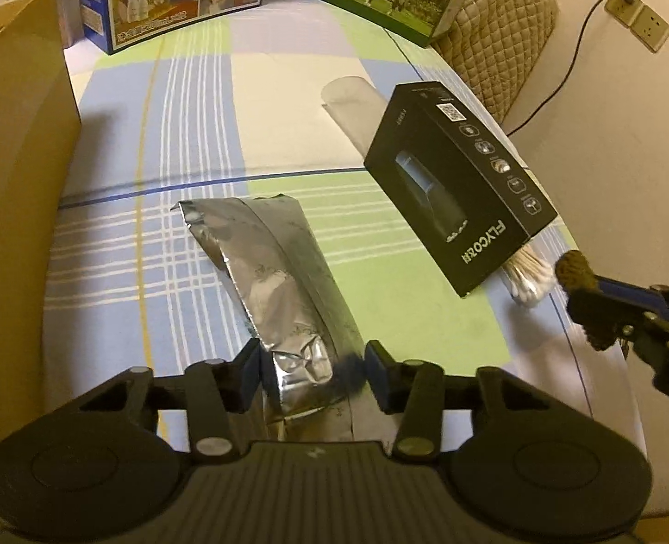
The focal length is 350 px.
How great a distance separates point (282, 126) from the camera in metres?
0.26

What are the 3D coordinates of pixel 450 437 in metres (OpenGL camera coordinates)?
(0.069, -0.098, -0.180)

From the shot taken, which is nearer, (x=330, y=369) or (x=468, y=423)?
(x=330, y=369)

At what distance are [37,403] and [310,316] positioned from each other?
0.15m

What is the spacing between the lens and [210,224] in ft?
0.46

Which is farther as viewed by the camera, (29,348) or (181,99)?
(181,99)

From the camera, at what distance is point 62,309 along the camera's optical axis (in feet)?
0.50

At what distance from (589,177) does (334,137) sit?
727 millimetres

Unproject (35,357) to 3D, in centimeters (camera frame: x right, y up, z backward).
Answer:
(-15.9, -4.7, -12.9)

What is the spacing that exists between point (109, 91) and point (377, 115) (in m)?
0.25

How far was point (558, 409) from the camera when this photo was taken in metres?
0.07

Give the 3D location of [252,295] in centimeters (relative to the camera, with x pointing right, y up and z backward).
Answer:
(-3.2, -0.9, -13.1)

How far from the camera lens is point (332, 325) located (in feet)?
0.47

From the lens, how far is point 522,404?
0.08 meters

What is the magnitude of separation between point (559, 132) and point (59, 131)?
0.95 metres

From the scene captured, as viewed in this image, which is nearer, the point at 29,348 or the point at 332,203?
the point at 29,348

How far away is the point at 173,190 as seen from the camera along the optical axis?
0.682 ft

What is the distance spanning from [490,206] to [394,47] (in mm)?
330

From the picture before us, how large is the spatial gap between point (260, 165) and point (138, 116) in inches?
4.60

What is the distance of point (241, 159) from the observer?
9.21 inches

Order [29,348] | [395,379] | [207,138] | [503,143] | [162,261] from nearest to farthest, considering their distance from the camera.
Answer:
[395,379] → [29,348] → [162,261] → [207,138] → [503,143]

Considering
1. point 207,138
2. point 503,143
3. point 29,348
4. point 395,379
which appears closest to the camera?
point 395,379

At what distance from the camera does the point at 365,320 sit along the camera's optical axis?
8.05 inches
